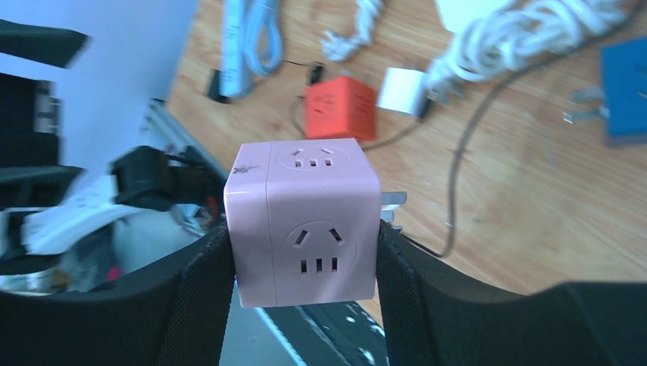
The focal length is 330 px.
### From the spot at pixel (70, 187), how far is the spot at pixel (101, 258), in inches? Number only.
28.6

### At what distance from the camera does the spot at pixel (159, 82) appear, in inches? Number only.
29.0

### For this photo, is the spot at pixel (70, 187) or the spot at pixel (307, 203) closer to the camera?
spot at pixel (307, 203)

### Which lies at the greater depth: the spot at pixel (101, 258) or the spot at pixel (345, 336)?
spot at pixel (101, 258)

